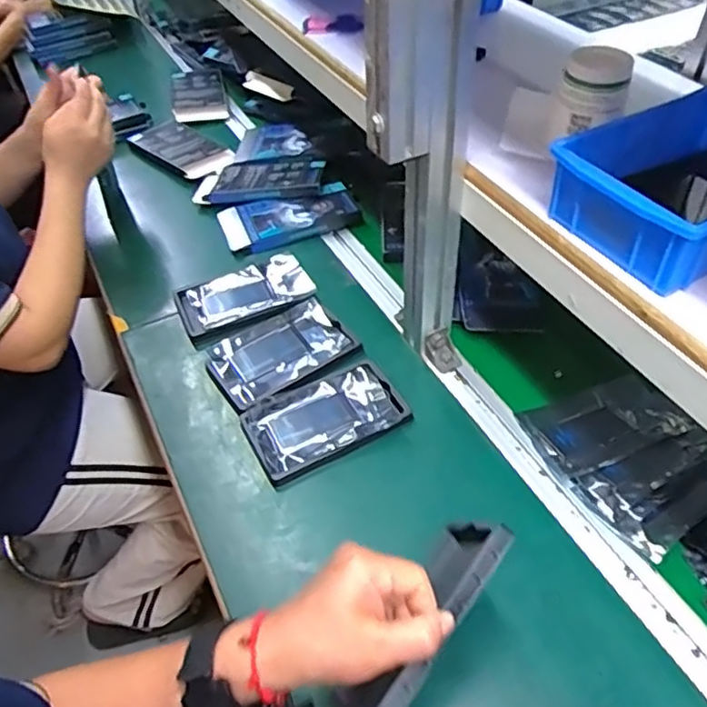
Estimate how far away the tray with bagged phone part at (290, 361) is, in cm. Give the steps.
Opposite edges: (215, 384), (338, 321)
Physical span ~ 15.8 cm
Span in the image = sqrt((338 - 215)**2 + (384 - 321)**2) = 138 px
Focal length ~ 630 px
Depth = focal length * physical span / span in the image = 630 * 15.8 / 138 = 72.1 cm
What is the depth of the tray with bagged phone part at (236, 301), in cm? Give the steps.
Opposite edges: (181, 318), (305, 271)
Physical span ~ 16.7 cm
Span in the image = sqrt((305 - 181)**2 + (318 - 271)**2) = 133 px
Depth = focal length * physical span / span in the image = 630 * 16.7 / 133 = 79.1 cm
